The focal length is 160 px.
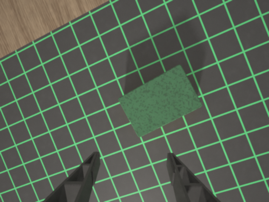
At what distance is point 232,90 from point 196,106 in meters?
0.07

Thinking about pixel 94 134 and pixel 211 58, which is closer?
pixel 211 58

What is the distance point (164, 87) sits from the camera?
209 mm

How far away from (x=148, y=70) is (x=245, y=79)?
5.43 inches

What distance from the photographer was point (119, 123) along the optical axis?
25.8 centimetres

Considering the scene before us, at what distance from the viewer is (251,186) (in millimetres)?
236

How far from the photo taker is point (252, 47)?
22.2cm

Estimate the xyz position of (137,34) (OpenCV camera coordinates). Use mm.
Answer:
(5, -101, 244)

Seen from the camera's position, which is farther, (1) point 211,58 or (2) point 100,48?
(2) point 100,48

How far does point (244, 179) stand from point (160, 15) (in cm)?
27.0

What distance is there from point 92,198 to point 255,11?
0.38 meters

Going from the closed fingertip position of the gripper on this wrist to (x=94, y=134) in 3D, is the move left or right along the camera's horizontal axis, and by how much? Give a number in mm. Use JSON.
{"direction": "left", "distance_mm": 65}

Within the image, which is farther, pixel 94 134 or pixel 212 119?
pixel 94 134

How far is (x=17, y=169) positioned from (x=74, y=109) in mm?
158

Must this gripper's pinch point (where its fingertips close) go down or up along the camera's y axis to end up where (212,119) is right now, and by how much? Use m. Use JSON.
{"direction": "up", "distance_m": 0.023}

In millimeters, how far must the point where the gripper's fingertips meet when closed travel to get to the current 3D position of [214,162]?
163

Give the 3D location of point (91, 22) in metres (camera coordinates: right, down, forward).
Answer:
(-0.068, -0.123, 0.253)

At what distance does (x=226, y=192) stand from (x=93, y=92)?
0.831 feet

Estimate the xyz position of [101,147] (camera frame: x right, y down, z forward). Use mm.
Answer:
(-54, 76, 265)

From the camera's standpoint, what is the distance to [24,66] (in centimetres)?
27.5

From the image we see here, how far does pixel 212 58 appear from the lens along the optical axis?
23.1cm

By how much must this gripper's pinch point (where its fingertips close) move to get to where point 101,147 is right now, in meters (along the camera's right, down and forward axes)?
(-0.053, 0.027, 0.126)

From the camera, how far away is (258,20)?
21.9cm

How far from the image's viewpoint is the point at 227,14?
0.735 feet

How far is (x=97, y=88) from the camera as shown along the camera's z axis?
259 millimetres
